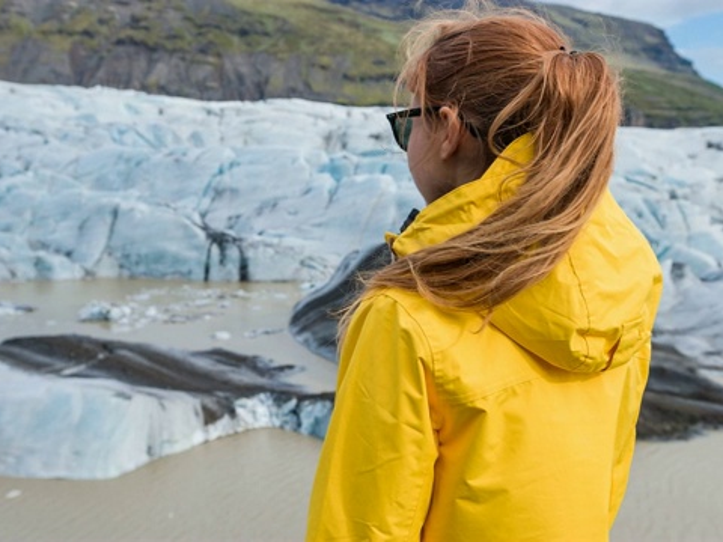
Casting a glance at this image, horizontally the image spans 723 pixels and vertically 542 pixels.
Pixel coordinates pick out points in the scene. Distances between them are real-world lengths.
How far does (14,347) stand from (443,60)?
723 cm

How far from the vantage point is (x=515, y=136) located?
1233 mm

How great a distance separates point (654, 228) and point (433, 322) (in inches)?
544

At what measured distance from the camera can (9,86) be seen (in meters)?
22.7

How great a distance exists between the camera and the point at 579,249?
117 centimetres

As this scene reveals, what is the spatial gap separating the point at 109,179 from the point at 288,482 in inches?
489

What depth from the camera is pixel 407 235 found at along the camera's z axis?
1204 mm

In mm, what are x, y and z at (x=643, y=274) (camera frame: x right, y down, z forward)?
(437, 6, 1237)

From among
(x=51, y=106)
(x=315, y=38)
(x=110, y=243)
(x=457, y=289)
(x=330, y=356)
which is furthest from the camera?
(x=315, y=38)

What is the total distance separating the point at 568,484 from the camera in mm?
1201

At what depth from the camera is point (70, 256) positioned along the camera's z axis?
44.0 feet

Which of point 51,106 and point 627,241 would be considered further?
point 51,106

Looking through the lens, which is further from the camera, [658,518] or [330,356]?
[330,356]

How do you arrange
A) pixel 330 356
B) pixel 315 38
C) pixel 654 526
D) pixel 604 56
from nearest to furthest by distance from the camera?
pixel 604 56
pixel 654 526
pixel 330 356
pixel 315 38

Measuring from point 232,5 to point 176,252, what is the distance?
1933 inches

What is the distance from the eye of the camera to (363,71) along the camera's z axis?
5371 centimetres

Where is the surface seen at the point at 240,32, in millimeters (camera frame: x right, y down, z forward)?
(-8270, -16305, 55429)

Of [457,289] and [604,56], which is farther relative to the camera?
[604,56]

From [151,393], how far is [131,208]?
27.0ft

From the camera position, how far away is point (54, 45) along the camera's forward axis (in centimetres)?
4955

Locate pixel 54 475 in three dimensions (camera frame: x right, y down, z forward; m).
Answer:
(-1.91, 1.27, 5.10)

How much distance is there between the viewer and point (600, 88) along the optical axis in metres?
1.22

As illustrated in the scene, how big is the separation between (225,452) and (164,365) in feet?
6.07
